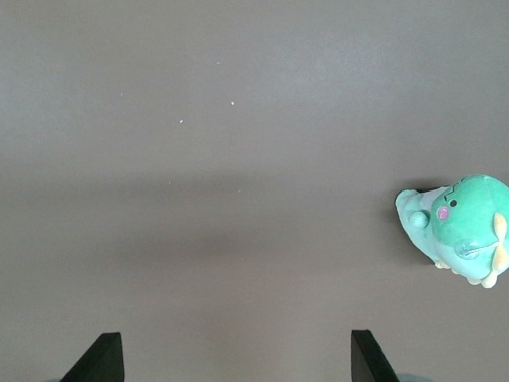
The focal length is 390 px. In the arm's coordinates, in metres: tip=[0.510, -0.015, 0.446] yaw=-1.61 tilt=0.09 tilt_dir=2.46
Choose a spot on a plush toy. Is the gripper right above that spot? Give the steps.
Plush toy: pixel (468, 226)
Spot straight below the gripper: (267, 182)
Offset right in the image ≈ 0.232 m
Offset up in the image ≈ -0.028 m
Image right, in the arm's axes = (cos(yaw), sin(yaw)) = (cos(-1.61), sin(-1.61)) = (-0.039, -0.999)
Image up, in the arm's axes = (-sin(yaw), cos(yaw)) = (0.999, -0.039)
Move = offset right × image right + offset up × image up = 0.232 × (-0.039, -0.999) + (-0.028) × (0.999, -0.039) = (-0.037, -0.231) m
Target = tip + move = (0.510, -0.015) + (-0.037, -0.231) = (0.473, -0.246) m
Length of the move = √((-0.037)² + (-0.231)²) = 0.234 m
Lined up (within 0.02 m)? 0.234 ≥ 0.02, so no
